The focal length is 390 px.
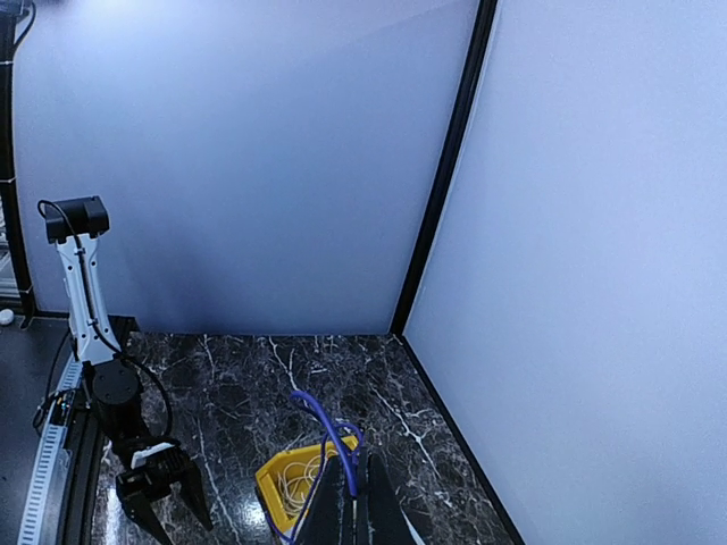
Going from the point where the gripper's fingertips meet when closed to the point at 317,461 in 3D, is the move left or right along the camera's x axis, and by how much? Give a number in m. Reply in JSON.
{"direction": "left", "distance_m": 0.060}

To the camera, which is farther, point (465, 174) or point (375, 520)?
point (465, 174)

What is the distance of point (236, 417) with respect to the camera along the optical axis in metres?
0.706

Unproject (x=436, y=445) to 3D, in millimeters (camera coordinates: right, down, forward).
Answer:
(174, 357, 741)

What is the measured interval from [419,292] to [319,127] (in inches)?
19.86

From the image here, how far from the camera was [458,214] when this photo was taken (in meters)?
0.880

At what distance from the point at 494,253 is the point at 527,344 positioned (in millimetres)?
200

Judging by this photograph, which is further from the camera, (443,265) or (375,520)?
(443,265)

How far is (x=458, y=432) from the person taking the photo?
790 millimetres

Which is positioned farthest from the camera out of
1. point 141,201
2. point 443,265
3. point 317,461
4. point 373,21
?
point 443,265

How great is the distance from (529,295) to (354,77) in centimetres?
55.9

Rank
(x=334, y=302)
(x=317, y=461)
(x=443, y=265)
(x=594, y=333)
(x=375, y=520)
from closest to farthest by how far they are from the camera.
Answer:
(x=375, y=520), (x=594, y=333), (x=317, y=461), (x=443, y=265), (x=334, y=302)

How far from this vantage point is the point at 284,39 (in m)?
0.670

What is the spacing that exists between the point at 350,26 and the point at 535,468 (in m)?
0.923

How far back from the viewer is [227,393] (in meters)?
0.754

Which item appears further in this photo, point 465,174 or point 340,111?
point 465,174

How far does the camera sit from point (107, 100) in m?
0.621

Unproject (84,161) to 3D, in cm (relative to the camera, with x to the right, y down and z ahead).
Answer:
(-56.5, -23.5, 66.4)

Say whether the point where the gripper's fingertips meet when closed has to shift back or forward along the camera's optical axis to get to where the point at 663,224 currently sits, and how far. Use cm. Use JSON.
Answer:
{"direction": "forward", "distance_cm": 30.7}

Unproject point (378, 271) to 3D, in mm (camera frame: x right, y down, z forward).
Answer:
(68, -4, 1019)

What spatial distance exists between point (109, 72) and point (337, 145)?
1.691 ft

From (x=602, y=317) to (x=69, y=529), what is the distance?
0.878 m

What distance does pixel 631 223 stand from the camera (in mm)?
454

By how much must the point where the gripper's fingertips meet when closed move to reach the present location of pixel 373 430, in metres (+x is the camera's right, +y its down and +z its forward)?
(0.041, 0.269, 0.657)

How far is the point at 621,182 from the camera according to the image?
1.528 feet

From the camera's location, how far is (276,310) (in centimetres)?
98.5

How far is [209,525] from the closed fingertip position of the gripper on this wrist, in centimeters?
42.9
